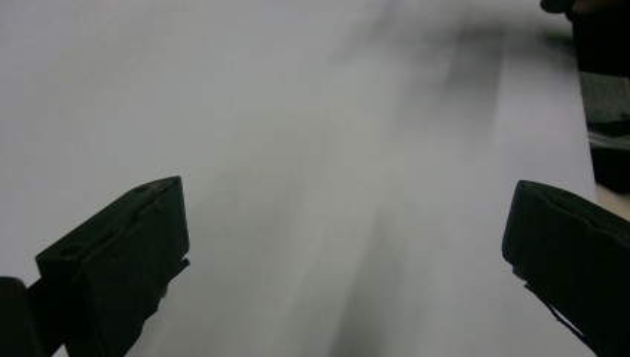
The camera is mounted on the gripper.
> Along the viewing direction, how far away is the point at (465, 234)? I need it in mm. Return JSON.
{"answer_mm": 176}
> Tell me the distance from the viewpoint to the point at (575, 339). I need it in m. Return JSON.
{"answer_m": 0.148}
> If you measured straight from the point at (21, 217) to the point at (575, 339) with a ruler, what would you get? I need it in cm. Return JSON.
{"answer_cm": 27.7}
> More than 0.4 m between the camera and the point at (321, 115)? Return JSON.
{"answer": false}
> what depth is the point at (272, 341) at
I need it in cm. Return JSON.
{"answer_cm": 13.9}
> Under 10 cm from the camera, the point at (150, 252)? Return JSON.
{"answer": true}
